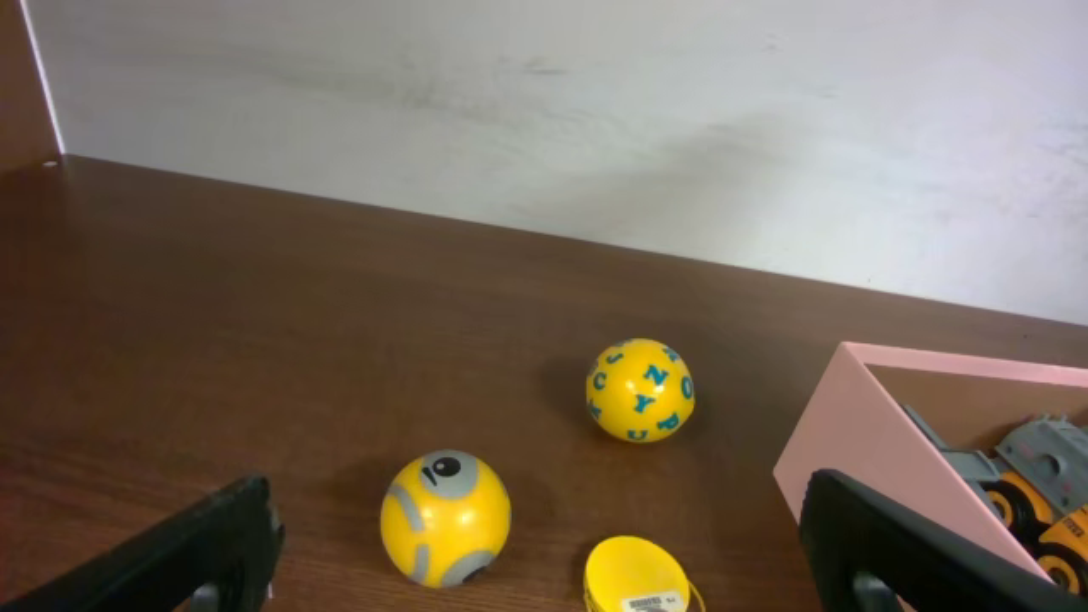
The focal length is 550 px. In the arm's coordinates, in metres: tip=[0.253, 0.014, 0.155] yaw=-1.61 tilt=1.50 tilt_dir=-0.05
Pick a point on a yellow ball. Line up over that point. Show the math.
Yellow ball: pixel (447, 502)
Going straight down, the gripper lands: below the picture
Error right in the picture: about -0.023 m
Error up in the picture: about 0.090 m
Picture right, in the arm's axes = (cos(yaw), sin(yaw)) = (cos(-1.61), sin(-1.61)) = (-0.039, -0.999)
Picture up, in the arm's axes = (-sin(yaw), cos(yaw)) = (0.999, -0.039)
Move = error right * picture right + error up * picture up = -0.023 * (-0.039, -0.999) + 0.090 * (0.999, -0.039) = (0.091, 0.019) m
Goal = tip + move = (0.253, 0.014) + (0.091, 0.019) = (0.344, 0.033) m
Distance to move = sqrt(0.091^2 + 0.019^2) = 0.093 m
Lined up already (within 0.02 m)? 0.093 >= 0.02, so no
